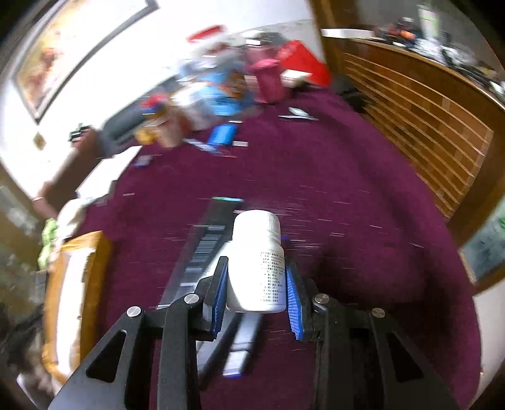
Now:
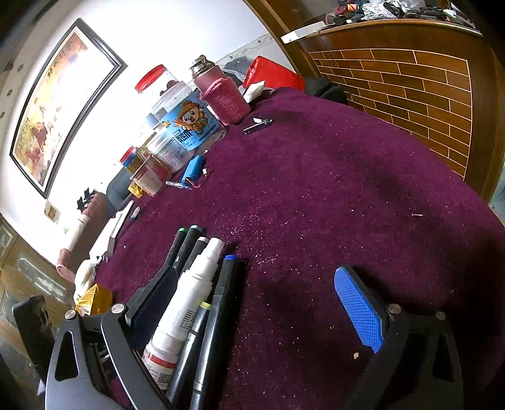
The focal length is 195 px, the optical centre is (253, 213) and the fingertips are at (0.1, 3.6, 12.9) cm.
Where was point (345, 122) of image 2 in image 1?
[379, 150]
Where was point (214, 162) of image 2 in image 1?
[246, 138]
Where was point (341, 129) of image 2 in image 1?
[374, 154]
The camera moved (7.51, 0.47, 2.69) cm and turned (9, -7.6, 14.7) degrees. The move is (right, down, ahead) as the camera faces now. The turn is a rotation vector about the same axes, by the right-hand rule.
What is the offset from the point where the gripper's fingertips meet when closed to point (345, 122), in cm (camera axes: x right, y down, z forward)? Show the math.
In image 1: (379, 150)
Lens distortion: too large to triangulate
Estimated depth ~ 18.5 cm
Right of the camera ~ 10.4 cm
Down from the camera ~ -10.3 cm
Offset = (right, down, depth) - fingertips = (10.4, -10.3, 18.5) - (0.1, 3.6, 12.9) = (10.3, -13.9, 5.6) cm
Between the fingers? no
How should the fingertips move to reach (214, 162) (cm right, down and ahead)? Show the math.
In image 1: (246, 138)
Lens distortion: small
Corrected for the turn = (246, 138) rotated by (-9, 7.6, -14.7) degrees = (257, 172)
Disparity in x = 257 - 214 = 43 px
Pixels from centre = 257 - 253 = 4 px
Depth = (focal length * move right - pixels from centre * move ahead) / disparity = (195 * 7.51 - 4 * 2.69) / 43 = (1464.45 - 10.76) / 43 = 1453.69 / 43 = 33.8 cm
Right of the camera ~ -7.1 cm
Down from the camera ~ -9.2 cm
Offset = (right, down, depth) - fingertips = (-7.1, -9.2, 33.8) - (0.1, 3.6, 12.9) = (-7.2, -12.8, 20.9) cm
Between the fingers? no
